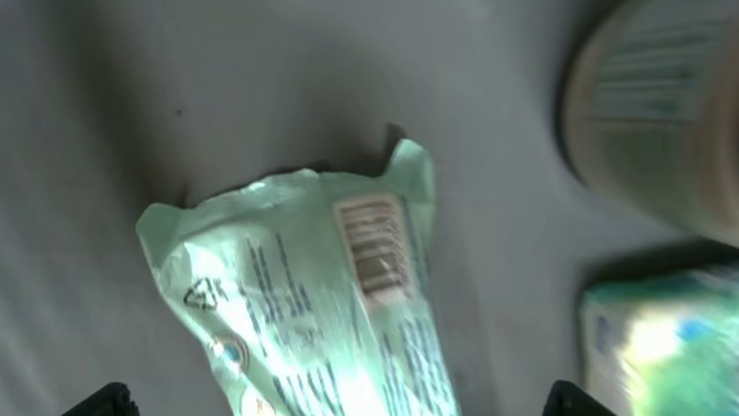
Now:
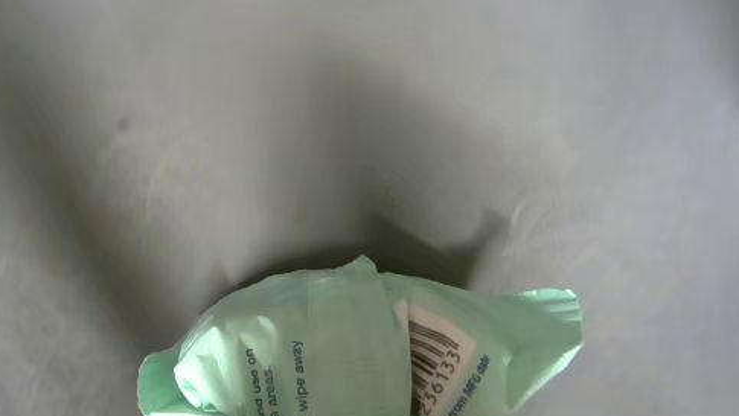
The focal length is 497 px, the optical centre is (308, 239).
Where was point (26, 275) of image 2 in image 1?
[105, 208]
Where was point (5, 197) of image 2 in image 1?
[96, 155]
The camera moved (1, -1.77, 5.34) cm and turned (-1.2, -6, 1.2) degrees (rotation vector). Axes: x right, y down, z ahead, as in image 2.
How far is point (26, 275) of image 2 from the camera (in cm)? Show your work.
In image 1: (105, 208)
Lens distortion: small
With the camera's turn undone = (105, 208) rotated by (1.2, 6, -1.2) degrees = (163, 202)
Shift in x = 163 - 26 = 137 px
Pixels from centre = 163 - 308 = -145 px
Depth = (focal length * move right - pixels from centre * move ahead) / shift = (497 * 1 - (-145) * 5.34) / 137 = (497 - (-774.3)) / 137 = 1271.3 / 137 = 9.3 cm
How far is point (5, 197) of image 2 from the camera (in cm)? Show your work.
In image 1: (96, 155)
Lens distortion: small
With the camera's turn undone = (96, 155) rotated by (1.2, 6, -1.2) degrees = (153, 151)
Shift in x = 153 - 5 = 148 px
Pixels from centre = 153 - 308 = -155 px
Depth = (focal length * move right - pixels from centre * move ahead) / shift = (497 * 1 - (-155) * 5.34) / 148 = (497 - (-827.7)) / 148 = 1324.7 / 148 = 9.0 cm
